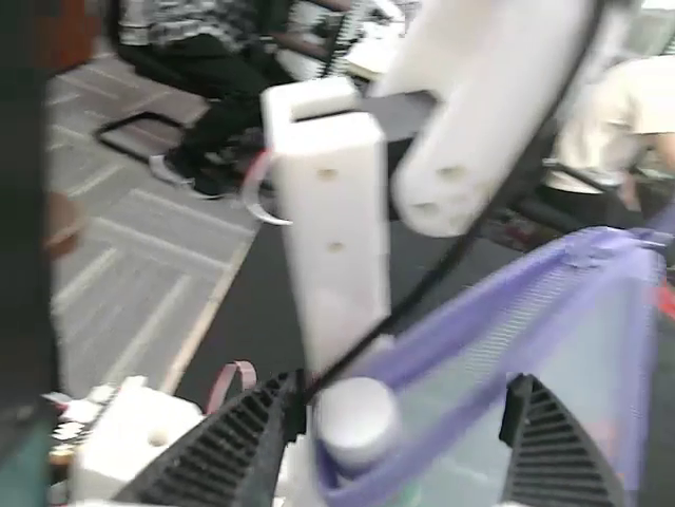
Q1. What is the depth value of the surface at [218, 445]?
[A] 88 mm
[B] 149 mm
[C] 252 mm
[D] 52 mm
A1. [A]

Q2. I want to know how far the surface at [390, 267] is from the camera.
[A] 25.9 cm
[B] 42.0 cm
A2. [B]

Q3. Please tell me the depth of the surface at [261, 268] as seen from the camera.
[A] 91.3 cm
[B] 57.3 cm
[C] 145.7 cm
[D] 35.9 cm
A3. [D]

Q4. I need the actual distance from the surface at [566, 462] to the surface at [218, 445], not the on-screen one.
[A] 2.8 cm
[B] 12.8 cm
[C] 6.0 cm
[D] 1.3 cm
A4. [C]

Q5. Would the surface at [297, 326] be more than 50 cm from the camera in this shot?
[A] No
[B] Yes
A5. [A]

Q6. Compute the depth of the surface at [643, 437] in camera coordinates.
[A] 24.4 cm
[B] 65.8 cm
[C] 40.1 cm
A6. [C]

